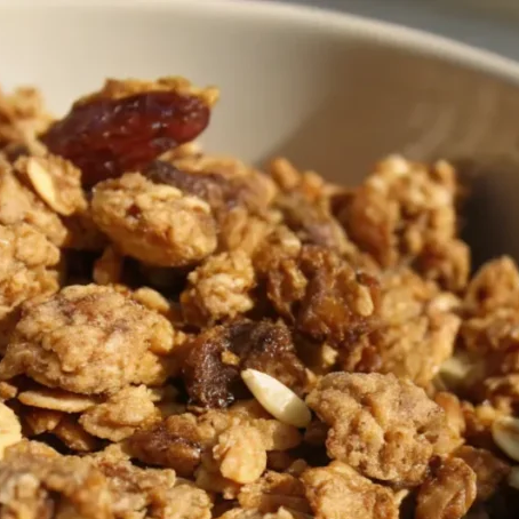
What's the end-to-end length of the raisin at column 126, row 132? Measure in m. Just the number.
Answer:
0.022
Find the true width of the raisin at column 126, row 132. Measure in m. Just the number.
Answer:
0.010
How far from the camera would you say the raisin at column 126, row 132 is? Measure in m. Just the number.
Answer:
0.247
